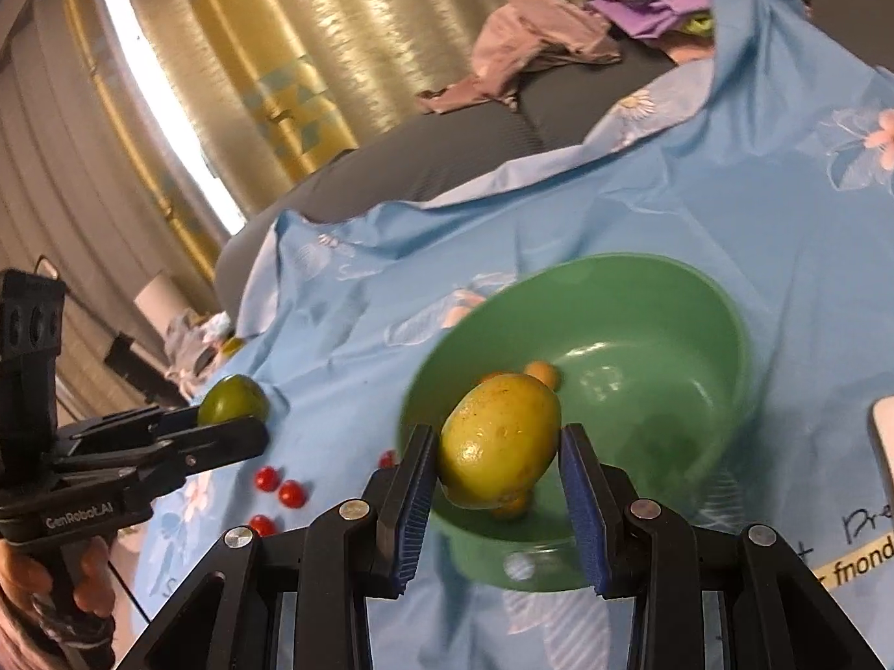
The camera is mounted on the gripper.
width of the yellow fruit seen at (500, 438) in scene (inches): 1.3
sensor-to-green bowl seen at (645, 341) distance (inches): 10.8
closer: the yellow-green fruit seen at (237, 397) or the blue flowered cloth seen at (789, 168): yellow-green fruit
depth of the yellow fruit seen at (500, 438) (inches): 4.2
